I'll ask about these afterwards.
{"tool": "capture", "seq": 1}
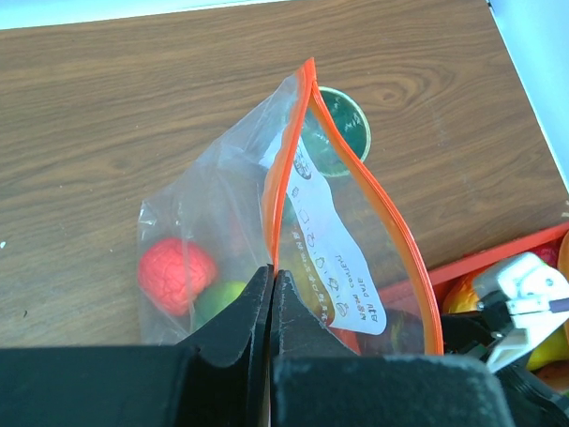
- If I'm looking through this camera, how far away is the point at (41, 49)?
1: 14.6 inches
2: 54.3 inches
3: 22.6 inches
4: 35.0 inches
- 1
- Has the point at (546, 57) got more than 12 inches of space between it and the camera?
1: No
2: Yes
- 2
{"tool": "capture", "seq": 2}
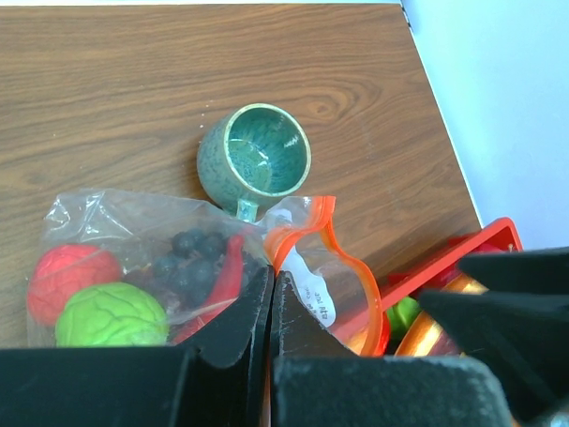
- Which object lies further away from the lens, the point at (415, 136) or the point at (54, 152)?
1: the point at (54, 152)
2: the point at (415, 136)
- 2
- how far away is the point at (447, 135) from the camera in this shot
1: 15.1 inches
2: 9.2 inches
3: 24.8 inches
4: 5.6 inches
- 3
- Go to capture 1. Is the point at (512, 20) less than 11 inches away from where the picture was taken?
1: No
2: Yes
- 1
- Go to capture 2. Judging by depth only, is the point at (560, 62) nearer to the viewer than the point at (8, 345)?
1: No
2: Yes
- 1
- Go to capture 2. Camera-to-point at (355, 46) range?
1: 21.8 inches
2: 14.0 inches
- 1
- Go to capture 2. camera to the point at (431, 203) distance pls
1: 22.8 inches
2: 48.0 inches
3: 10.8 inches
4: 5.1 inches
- 1
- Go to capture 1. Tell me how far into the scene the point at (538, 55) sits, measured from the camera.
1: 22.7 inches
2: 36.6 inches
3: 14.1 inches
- 1
